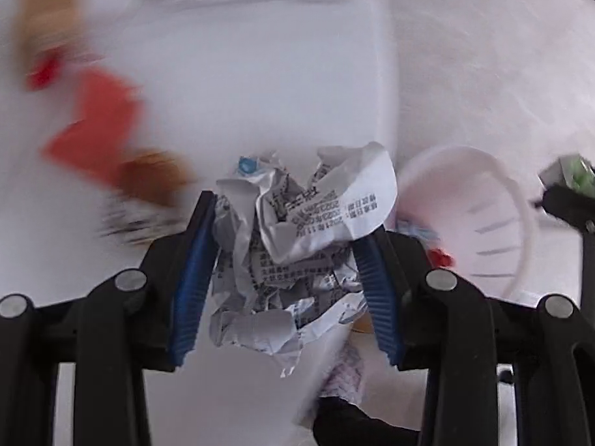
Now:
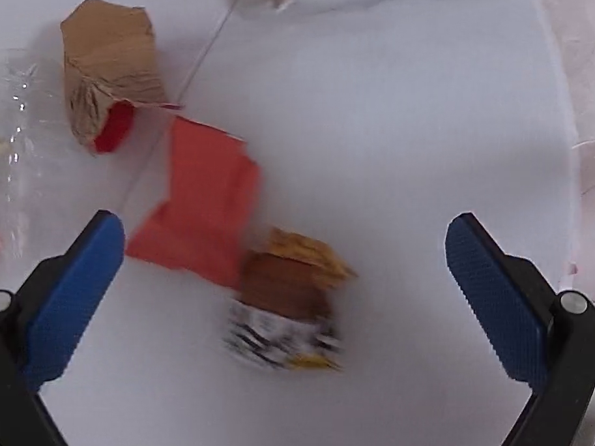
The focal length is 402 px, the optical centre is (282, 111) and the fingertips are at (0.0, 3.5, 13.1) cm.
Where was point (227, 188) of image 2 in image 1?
[115, 117]
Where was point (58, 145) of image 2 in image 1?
[3, 81]
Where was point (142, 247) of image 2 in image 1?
[54, 153]
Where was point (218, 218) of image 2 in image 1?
[107, 137]
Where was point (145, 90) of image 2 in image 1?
[72, 43]
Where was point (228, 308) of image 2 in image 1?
[109, 199]
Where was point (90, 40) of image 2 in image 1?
[39, 6]
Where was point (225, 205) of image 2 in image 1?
[113, 128]
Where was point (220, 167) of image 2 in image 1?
[114, 103]
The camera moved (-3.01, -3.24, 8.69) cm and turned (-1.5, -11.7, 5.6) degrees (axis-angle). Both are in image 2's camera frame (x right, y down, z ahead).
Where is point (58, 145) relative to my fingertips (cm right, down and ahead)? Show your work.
Same point in image 1: (3, 81)
Lens distortion: too large to triangulate
Estimated depth ≈ 22.1 cm
Right of the camera ≈ -13.9 cm
Down from the camera ≈ 2.1 cm
Offset = (right, down, depth) - fingertips = (-13.9, 2.1, 22.1) - (0.0, 3.5, 13.1) = (-13.9, -1.4, 9.0) cm
Between the fingers? no
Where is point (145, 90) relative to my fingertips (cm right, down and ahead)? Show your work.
Same point in image 1: (72, 43)
Lens distortion: too large to triangulate
Estimated depth ≈ 18.9 cm
Right of the camera ≈ -6.7 cm
Down from the camera ≈ -1.0 cm
Offset = (right, down, depth) - fingertips = (-6.7, -1.0, 18.9) - (0.0, 3.5, 13.1) = (-6.7, -4.5, 5.8) cm
Between the fingers? no
